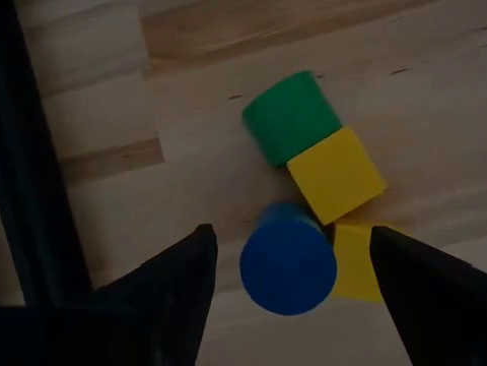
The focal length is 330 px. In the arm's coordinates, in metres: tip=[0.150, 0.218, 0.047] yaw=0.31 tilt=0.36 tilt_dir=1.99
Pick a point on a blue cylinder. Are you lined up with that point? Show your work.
Blue cylinder: at (288, 263)
Going straight down, the gripper lands at: (299, 244)
Offset right in the picture ≈ -0.004 m
Offset up in the picture ≈ -0.004 m
Picture right, in the arm's axes = (cos(yaw), sin(yaw)) = (cos(0.31), sin(0.31)) = (0.952, 0.305)
Picture up, in the arm's axes = (-sin(yaw), cos(yaw)) = (-0.305, 0.952)
Move = offset right × picture right + offset up × picture up = -0.004 × (0.952, 0.305) + (-0.004) × (-0.305, 0.952) = (-0.003, -0.005) m
Target = tip + move = (0.150, 0.218) + (-0.003, -0.005) = (0.147, 0.213) m
Distance to move = √((-0.003)² + (-0.005)²) = 0.006 m
Lined up (within 0.02 m)? 0.006 < 0.02, so yes
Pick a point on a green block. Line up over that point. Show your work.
Green block: at (290, 117)
Going straight down, the gripper lands at: (299, 244)
Offset right in the picture ≈ -0.003 m
Offset up in the picture ≈ 0.046 m
Picture right, in the arm's axes = (cos(yaw), sin(yaw)) = (cos(0.31), sin(0.31)) = (0.952, 0.305)
Picture up, in the arm's axes = (-sin(yaw), cos(yaw)) = (-0.305, 0.952)
Move = offset right × picture right + offset up × picture up = -0.003 × (0.952, 0.305) + 0.046 × (-0.305, 0.952) = (-0.017, 0.043) m
Target = tip + move = (0.150, 0.218) + (-0.017, 0.043) = (0.133, 0.261) m
Distance to move = √((-0.017)² + 0.043²) = 0.046 m
Lined up before the move (within 0.02 m)? 0.046 ≥ 0.02, so no
